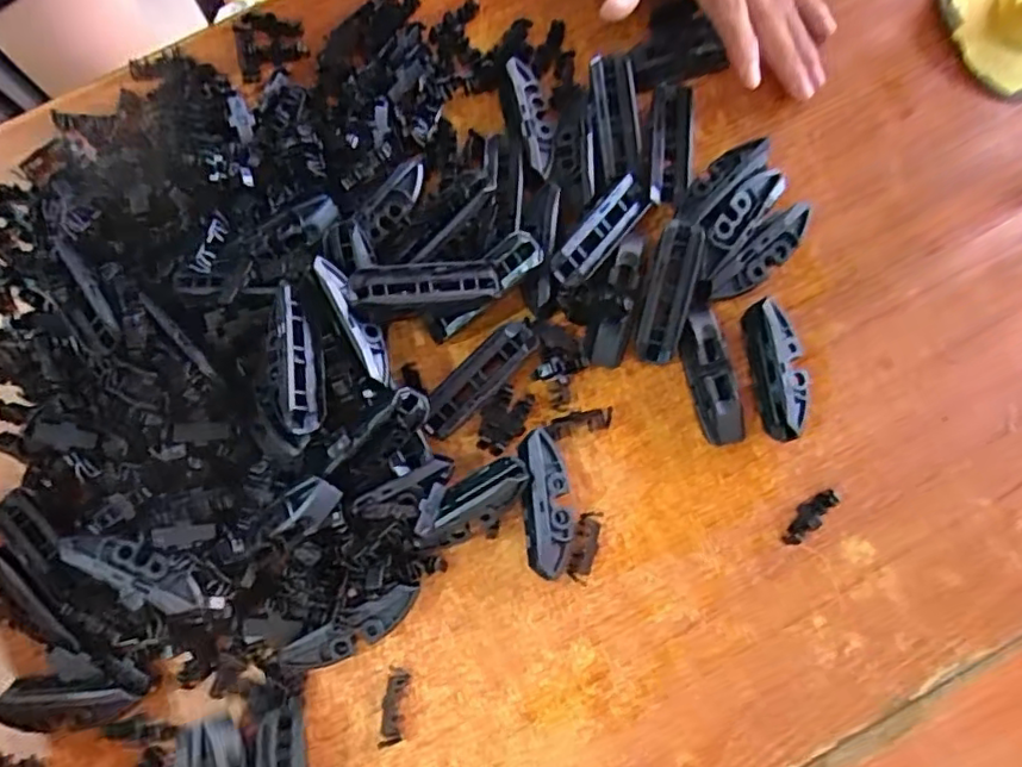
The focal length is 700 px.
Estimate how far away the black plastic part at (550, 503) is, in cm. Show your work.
Edge pixels: (541, 427), (555, 579)
True size: about 7.5 cm
Apparent size = sqrt((555 - 541)^2 + (579 - 427)^2) = 153 px
Distance = focal length * true size / apparent size = 700 * 7.5 / 153 = 34.3 cm
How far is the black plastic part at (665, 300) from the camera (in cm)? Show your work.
Edge pixels: (688, 222), (647, 362)
True size: about 7.5 cm
Apparent size = sqrt((688 - 647)^2 + (362 - 222)^2) = 146 px
Distance = focal length * true size / apparent size = 700 * 7.5 / 146 = 36.0 cm
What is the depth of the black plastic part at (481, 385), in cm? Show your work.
Edge pixels: (426, 429), (533, 325)
True size: about 7.7 cm
Apparent size = sqrt((533 - 426)^2 + (429 - 325)^2) = 149 px
Distance = focal length * true size / apparent size = 700 * 7.7 / 149 = 36.2 cm
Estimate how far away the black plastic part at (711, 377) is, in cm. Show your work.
Edge pixels: (691, 311), (731, 444)
True size: about 7.0 cm
Apparent size = sqrt((731 - 691)^2 + (444 - 311)^2) = 139 px
Distance = focal length * true size / apparent size = 700 * 7.0 / 139 = 35.3 cm
